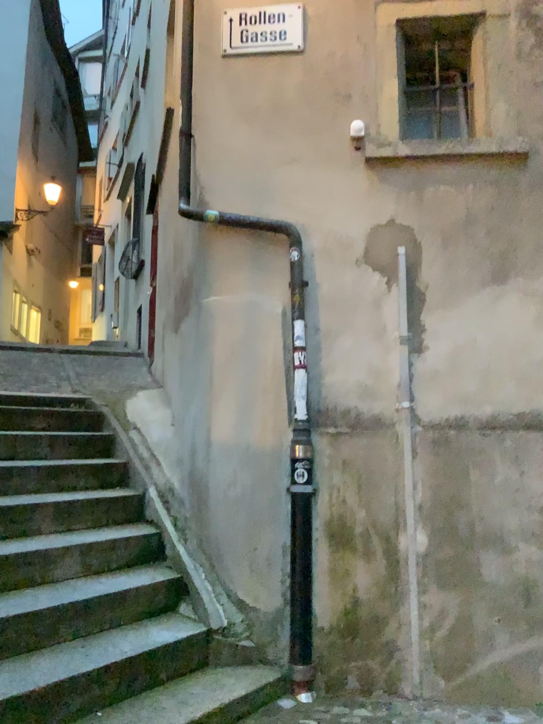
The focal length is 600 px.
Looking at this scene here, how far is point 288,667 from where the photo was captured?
292cm

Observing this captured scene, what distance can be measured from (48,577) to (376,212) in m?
2.58

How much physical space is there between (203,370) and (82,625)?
143cm

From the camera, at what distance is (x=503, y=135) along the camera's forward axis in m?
3.45

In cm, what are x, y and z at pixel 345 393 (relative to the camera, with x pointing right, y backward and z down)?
(40, -326, 21)

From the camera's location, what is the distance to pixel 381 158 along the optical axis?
3.47 metres

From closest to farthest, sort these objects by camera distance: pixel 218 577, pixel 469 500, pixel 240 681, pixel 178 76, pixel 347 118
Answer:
pixel 240 681, pixel 469 500, pixel 218 577, pixel 347 118, pixel 178 76

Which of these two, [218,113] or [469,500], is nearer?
[469,500]

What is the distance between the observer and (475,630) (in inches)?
114

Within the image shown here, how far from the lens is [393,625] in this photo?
115 inches

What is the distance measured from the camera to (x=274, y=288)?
342 centimetres

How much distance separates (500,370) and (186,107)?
244 centimetres

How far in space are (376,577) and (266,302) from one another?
1561 millimetres

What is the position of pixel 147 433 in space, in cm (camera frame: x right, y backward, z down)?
(-89, -435, 57)

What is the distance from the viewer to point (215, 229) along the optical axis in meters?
3.57

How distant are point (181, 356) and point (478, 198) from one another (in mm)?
1957

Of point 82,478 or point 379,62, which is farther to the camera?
point 82,478

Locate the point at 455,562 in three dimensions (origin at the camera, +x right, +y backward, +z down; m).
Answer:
(0.91, -2.97, 1.03)

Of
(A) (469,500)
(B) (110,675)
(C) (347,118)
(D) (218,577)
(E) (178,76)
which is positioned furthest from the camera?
(E) (178,76)

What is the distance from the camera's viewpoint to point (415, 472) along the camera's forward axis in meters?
3.08

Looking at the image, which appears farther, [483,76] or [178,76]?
[178,76]

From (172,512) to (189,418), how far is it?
2.05 ft

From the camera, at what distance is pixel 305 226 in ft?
11.4
